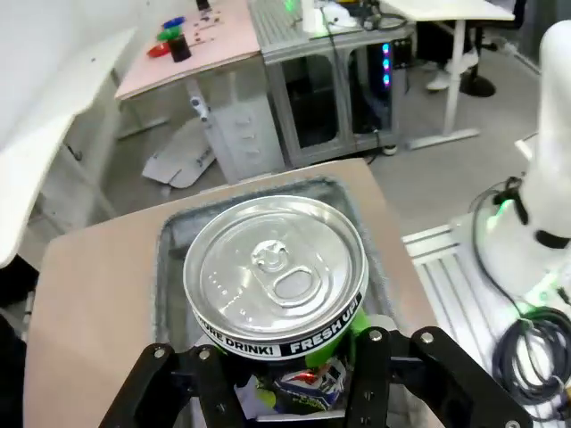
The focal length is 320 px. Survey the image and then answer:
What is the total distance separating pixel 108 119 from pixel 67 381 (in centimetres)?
254.7

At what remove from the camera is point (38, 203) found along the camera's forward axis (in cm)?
76.4

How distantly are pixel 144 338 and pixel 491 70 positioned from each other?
9.220ft

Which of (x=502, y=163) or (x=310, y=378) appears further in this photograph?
(x=502, y=163)

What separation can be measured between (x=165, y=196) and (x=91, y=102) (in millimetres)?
818

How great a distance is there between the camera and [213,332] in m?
0.097

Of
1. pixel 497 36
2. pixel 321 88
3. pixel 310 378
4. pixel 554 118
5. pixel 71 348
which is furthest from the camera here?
pixel 497 36

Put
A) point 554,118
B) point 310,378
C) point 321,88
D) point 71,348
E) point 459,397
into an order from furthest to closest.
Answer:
point 321,88 → point 71,348 → point 554,118 → point 310,378 → point 459,397

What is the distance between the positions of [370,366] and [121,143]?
8.858ft

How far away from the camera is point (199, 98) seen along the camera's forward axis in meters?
1.247

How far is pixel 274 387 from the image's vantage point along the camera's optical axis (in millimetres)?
104

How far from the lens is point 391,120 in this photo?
4.950ft

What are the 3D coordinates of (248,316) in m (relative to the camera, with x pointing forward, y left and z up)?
(0.093, 0.011, -0.029)

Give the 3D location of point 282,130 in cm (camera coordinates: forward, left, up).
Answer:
(147.5, 1.7, 41.2)

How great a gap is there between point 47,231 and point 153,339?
1.798 metres

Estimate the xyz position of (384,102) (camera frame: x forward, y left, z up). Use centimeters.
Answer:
(153.4, -50.2, 59.3)

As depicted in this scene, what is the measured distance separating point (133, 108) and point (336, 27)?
6.574 feet

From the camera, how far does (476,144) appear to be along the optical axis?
1573 millimetres

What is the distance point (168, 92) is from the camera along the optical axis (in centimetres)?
264.3

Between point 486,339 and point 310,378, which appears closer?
point 310,378

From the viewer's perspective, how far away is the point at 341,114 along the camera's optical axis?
142.8cm

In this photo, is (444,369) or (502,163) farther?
(502,163)

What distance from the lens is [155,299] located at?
29.8 centimetres
